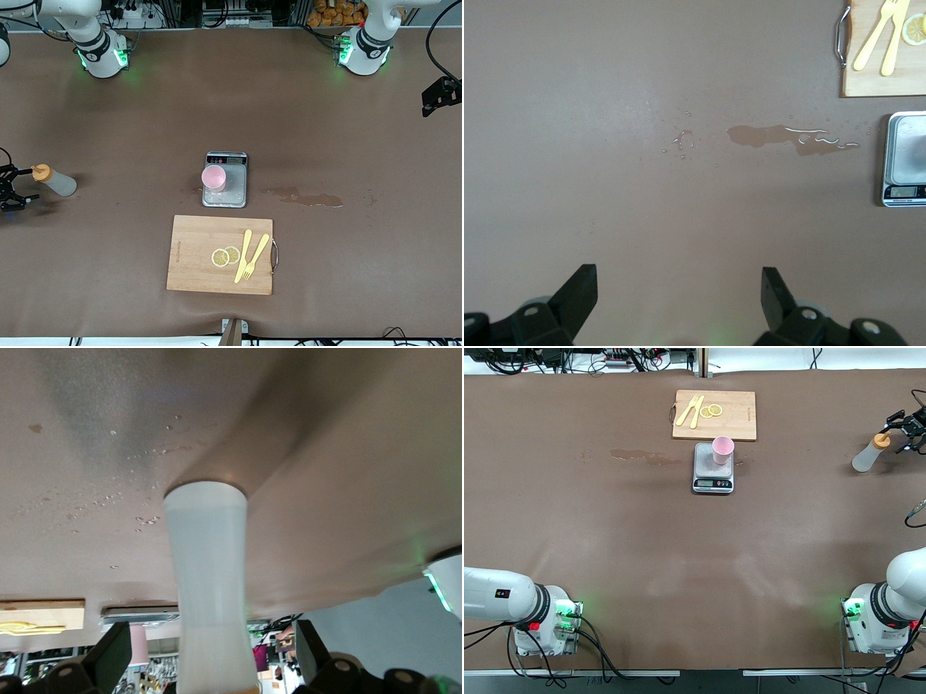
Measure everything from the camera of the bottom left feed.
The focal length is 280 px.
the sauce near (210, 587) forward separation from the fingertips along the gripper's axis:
5.0 cm
